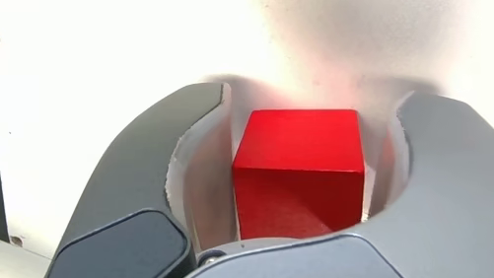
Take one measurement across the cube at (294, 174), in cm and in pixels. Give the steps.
Physical size ≈ 3.9 cm
Opposite edges: (233, 174), (364, 174)
Size in the image = 364 − 233 = 131 px
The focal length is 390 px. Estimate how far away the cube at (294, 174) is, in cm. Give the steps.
Distance = focal length × physical size / size in the image = 390 × 3.9 / 131 = 11.6 cm
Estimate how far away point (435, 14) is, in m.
0.124
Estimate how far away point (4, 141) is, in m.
0.198
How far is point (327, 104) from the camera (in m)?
0.148
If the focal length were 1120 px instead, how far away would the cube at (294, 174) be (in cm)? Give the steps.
Distance = focal length × physical size / size in the image = 1120 × 3.9 / 131 = 33.3 cm
